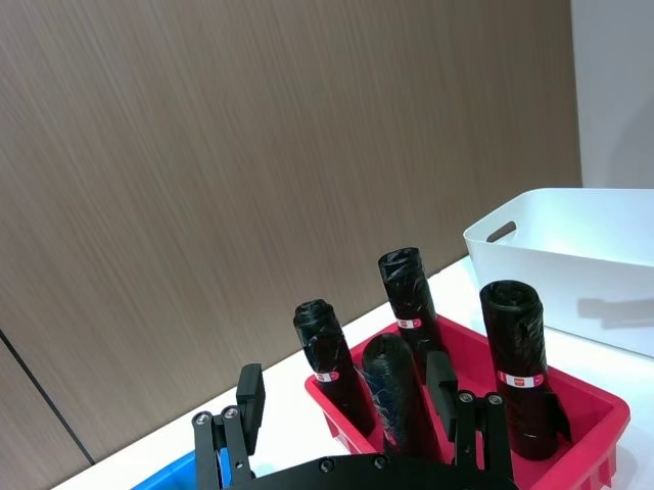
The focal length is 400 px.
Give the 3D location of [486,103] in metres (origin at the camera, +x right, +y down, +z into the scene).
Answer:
(0.276, -0.237, 0.701)

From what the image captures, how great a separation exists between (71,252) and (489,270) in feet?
1.704

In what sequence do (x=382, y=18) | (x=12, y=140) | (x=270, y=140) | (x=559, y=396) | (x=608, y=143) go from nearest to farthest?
1. (x=559, y=396)
2. (x=12, y=140)
3. (x=270, y=140)
4. (x=382, y=18)
5. (x=608, y=143)

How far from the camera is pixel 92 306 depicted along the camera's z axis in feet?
1.591

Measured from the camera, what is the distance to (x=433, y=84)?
0.643 metres

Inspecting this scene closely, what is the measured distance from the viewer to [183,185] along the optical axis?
0.506 m

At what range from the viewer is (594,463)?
0.886 feet

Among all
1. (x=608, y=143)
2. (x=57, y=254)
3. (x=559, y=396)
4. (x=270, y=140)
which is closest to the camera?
(x=559, y=396)

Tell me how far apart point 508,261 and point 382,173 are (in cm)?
23.4

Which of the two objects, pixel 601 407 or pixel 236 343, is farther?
pixel 236 343

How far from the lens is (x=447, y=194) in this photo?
0.700 meters

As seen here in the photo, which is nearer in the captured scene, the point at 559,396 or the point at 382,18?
the point at 559,396

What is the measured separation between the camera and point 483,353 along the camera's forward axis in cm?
41.9

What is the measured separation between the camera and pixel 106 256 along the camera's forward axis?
482mm

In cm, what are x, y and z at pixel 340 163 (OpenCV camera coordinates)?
(1.7, -11.1, 59.7)

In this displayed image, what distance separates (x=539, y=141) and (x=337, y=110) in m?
0.443

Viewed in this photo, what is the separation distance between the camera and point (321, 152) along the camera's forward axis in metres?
0.581

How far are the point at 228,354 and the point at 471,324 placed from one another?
0.347 meters

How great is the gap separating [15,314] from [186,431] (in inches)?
9.84

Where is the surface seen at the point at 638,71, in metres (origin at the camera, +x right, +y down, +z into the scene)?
(0.540, -0.292, 0.697)

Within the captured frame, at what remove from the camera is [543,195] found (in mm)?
627

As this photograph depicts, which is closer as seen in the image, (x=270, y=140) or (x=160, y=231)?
(x=160, y=231)

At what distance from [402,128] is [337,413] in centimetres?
43.6
